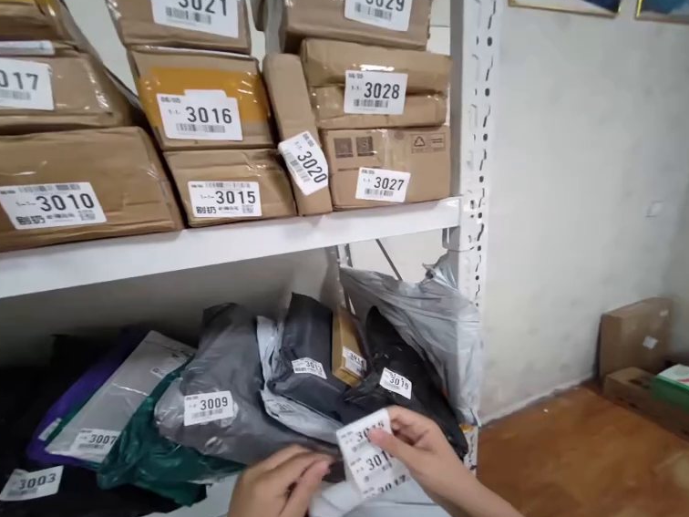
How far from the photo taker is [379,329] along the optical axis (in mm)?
605

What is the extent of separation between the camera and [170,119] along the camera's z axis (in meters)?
0.227

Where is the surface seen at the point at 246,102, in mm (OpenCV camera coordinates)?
(-84, -175, 249)

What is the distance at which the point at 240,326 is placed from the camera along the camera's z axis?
0.554 m

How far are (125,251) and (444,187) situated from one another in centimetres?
33.8

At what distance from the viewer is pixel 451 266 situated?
428 mm

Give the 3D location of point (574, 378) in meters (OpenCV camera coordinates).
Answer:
(1.571, 1.089, 1.962)

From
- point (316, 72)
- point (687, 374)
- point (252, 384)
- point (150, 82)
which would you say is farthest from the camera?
point (687, 374)

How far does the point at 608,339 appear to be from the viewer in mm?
1839

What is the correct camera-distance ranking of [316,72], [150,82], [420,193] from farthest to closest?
[420,193], [316,72], [150,82]

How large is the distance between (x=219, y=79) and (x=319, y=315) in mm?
562

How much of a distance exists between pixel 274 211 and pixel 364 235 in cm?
11.6

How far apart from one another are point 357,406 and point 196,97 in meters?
0.519

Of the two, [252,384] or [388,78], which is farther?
[252,384]

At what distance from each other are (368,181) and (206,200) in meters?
0.159

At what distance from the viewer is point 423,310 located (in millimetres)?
511

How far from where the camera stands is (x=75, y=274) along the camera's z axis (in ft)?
0.786

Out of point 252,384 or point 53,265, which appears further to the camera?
point 252,384

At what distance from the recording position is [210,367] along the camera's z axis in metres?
0.399

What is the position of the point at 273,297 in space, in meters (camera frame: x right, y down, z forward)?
(-0.204, 0.149, 0.798)

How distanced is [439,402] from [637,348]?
2.429 meters

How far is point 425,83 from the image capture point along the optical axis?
0.918ft
